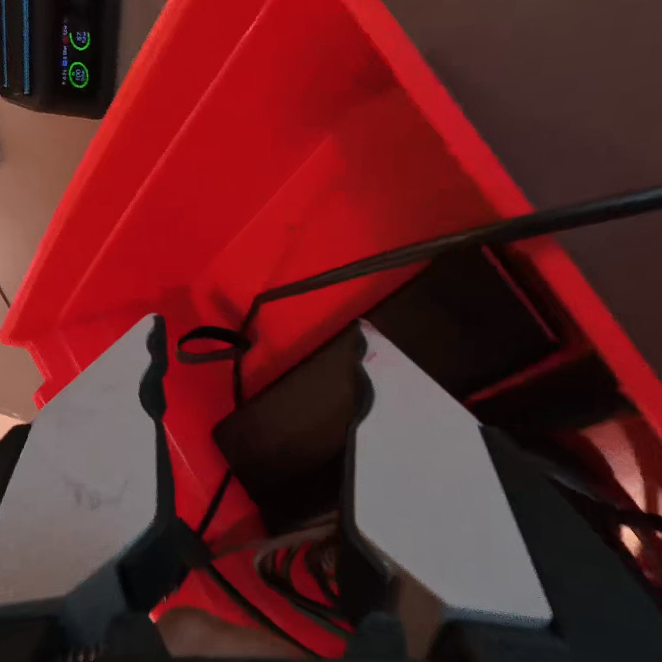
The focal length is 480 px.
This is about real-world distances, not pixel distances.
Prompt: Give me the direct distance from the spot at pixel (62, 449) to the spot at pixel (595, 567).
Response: 85 millimetres.

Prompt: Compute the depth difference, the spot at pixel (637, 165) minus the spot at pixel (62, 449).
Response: 101 millimetres.

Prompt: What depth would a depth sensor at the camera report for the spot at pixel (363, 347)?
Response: 119 millimetres.

